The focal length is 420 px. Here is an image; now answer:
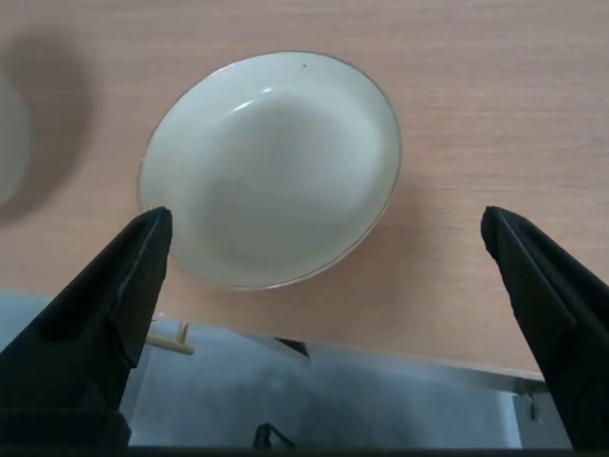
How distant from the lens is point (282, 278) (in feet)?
0.648

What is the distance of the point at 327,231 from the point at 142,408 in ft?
3.176

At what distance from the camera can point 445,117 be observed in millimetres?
231

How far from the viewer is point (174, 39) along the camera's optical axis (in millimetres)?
306

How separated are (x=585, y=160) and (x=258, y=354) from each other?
88.2 centimetres

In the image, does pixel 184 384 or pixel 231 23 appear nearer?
pixel 231 23

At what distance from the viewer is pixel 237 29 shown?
11.59 inches

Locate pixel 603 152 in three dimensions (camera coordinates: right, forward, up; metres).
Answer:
(0.147, 0.205, 0.037)

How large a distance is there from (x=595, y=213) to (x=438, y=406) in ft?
2.588

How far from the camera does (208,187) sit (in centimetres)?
24.6

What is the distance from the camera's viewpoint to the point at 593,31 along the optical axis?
8.98 inches

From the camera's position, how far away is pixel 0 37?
351 millimetres

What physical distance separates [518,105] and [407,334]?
13.6cm

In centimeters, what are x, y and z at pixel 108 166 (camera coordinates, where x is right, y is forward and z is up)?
(-13.3, 27.8, 4.2)

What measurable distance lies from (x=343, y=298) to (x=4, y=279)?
8.83 inches

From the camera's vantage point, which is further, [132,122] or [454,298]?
[132,122]

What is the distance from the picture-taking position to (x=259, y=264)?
21.6cm

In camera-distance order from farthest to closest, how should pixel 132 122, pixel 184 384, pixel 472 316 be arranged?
pixel 184 384 > pixel 132 122 > pixel 472 316

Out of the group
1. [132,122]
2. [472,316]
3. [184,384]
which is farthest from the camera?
[184,384]

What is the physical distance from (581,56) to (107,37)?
0.326 m

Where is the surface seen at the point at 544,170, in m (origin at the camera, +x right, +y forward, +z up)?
(0.120, 0.208, 0.029)

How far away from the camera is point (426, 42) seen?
25.1 centimetres

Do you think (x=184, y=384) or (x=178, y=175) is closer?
(x=178, y=175)
